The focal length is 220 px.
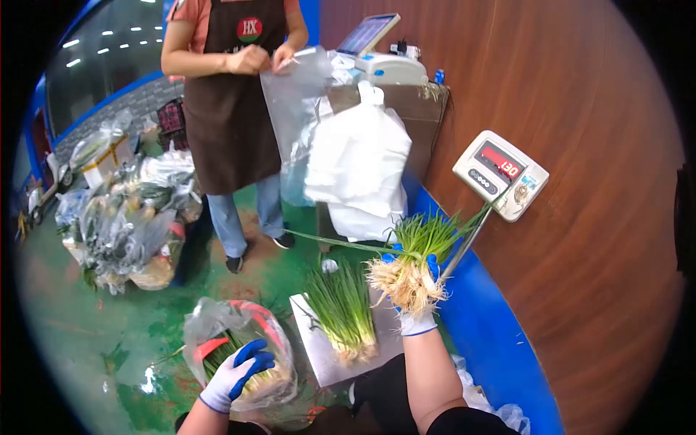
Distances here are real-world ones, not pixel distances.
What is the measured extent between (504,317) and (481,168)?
543 mm

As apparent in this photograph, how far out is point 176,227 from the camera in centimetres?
89.9

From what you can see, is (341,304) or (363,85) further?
(341,304)

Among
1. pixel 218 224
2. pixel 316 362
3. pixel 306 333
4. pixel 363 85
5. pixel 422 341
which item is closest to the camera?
pixel 422 341

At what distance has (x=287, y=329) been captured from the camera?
921mm

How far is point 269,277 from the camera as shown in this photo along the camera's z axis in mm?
1122

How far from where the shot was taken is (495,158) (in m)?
0.465

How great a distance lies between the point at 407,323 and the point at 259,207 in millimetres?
967

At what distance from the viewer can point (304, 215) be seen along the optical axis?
4.811ft

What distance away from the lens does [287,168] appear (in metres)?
0.874

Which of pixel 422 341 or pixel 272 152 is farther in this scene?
pixel 272 152

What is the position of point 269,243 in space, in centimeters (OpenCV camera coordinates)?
(-49.1, 14.3, 128.5)

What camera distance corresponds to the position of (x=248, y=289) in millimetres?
1037

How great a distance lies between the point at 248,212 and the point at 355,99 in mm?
1120

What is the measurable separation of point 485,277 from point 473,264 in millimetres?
79

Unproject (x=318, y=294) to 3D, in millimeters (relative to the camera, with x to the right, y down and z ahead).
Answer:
(-130, 304, 863)

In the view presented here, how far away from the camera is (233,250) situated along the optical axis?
1077 millimetres

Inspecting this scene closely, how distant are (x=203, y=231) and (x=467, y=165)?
1404 millimetres

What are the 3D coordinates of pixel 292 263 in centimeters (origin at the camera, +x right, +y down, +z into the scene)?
(-33.1, 25.0, 122.4)

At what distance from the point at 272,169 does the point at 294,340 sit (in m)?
0.763

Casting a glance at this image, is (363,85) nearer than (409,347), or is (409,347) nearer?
(409,347)

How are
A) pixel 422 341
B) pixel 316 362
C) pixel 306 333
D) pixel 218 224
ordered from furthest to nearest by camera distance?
pixel 218 224 > pixel 306 333 > pixel 316 362 > pixel 422 341

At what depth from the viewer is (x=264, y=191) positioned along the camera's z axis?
1.016 m
